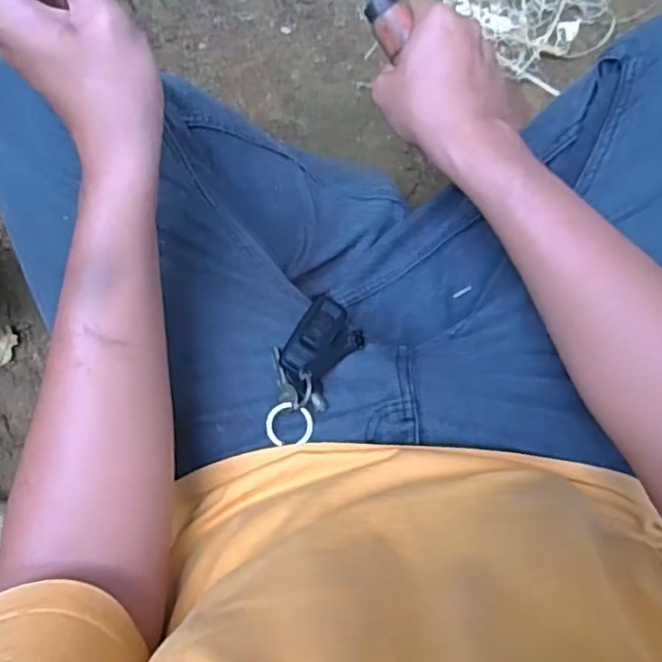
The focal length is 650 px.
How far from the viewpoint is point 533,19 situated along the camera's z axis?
2.352 feet

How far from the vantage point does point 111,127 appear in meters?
0.353

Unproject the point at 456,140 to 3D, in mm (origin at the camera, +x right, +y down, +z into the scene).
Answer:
(79, -121, 437)

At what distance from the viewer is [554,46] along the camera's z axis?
2.375 ft

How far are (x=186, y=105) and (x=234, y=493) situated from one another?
30.5 cm

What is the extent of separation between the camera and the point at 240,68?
71.3cm

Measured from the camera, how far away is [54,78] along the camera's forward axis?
1.132ft

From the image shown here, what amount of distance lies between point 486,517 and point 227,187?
318 millimetres

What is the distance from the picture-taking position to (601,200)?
479 millimetres

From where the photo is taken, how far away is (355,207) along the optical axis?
0.608 metres

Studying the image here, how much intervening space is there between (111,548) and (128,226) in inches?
6.99

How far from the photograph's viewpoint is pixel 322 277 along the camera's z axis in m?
0.610

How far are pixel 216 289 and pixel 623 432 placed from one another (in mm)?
282

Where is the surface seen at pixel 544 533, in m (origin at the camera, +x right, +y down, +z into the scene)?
(0.110, 0.108, 0.334)

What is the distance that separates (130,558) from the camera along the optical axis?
0.342 m

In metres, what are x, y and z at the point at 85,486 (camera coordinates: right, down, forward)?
(-0.136, 0.087, 0.343)

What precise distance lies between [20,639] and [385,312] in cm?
40.6
